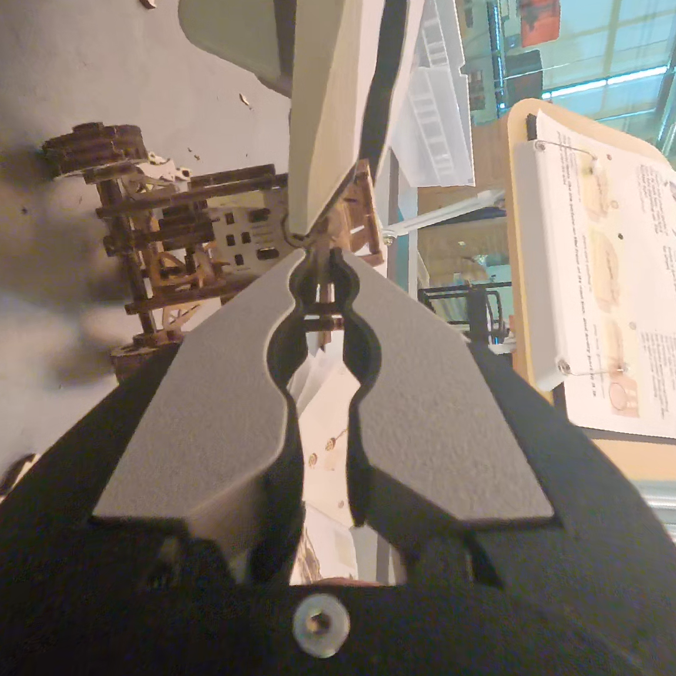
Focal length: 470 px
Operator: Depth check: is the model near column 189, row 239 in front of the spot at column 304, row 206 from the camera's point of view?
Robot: no
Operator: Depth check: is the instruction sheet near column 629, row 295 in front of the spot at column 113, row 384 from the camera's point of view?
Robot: no
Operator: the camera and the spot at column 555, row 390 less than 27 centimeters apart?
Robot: no
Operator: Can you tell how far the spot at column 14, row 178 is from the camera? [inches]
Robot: about 5.8 inches
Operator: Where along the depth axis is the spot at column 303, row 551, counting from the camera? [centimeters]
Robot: about 29.7 centimeters
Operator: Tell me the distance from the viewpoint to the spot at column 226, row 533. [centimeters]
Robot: about 6.9 centimeters
